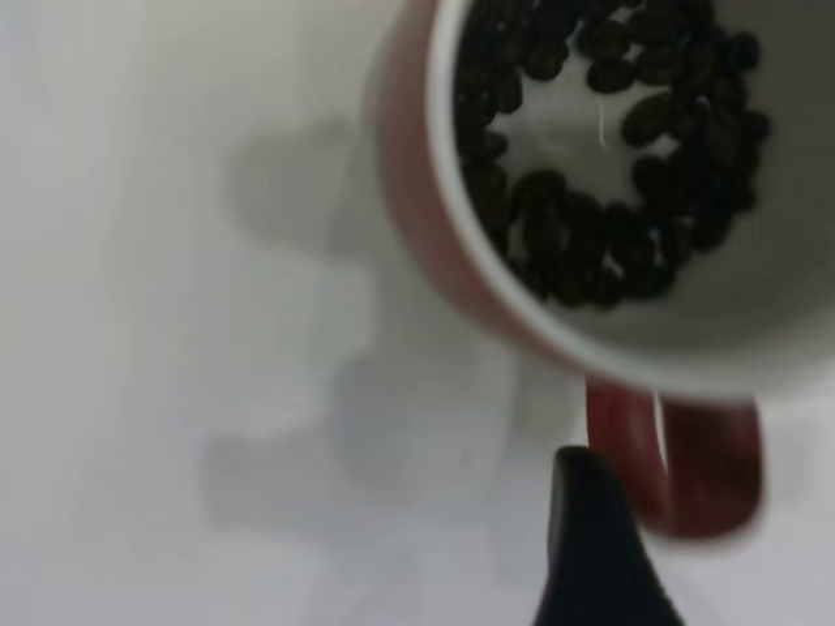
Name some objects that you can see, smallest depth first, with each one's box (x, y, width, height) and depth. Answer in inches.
1. dark coffee bean: [710, 76, 38, 35], 7.5 in
2. dark coffee bean: [628, 10, 56, 37], 7.6 in
3. dark coffee bean: [577, 20, 53, 41], 7.6 in
4. dark coffee bean: [690, 203, 42, 49], 7.6 in
5. dark coffee bean: [523, 42, 46, 39], 7.6 in
6. dark coffee bean: [635, 46, 47, 40], 7.6 in
7. dark coffee bean: [492, 69, 31, 46], 7.7 in
8. dark coffee bean: [455, 98, 41, 34], 7.7 in
9. dark coffee bean: [668, 100, 40, 42], 7.7 in
10. dark coffee bean: [458, 130, 51, 33], 7.7 in
11. dark coffee bean: [587, 60, 48, 34], 7.7 in
12. dark coffee bean: [622, 94, 50, 53], 7.8 in
13. dark coffee bean: [462, 163, 46, 38], 7.8 in
14. dark coffee bean: [625, 266, 51, 35], 7.8 in
15. dark coffee bean: [592, 267, 33, 43], 7.9 in
16. dark coffee bean: [511, 170, 55, 45], 7.9 in
17. dark coffee bean: [558, 192, 45, 40], 7.9 in

